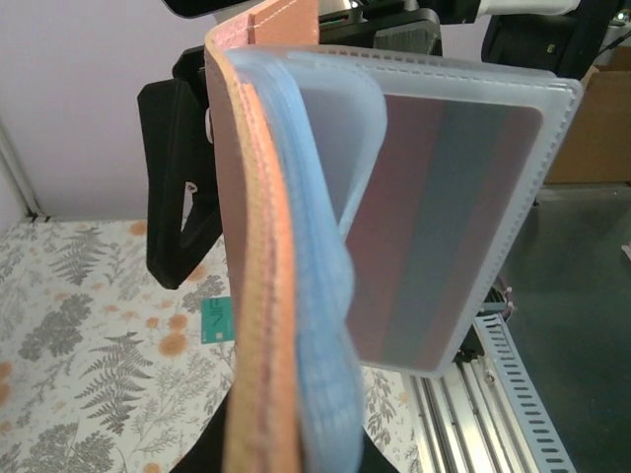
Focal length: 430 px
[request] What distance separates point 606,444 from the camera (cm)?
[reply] 51.6
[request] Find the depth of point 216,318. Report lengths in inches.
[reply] 25.1
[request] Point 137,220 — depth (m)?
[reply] 0.814
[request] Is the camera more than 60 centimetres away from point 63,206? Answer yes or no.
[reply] yes
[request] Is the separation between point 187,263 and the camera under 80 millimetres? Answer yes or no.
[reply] no
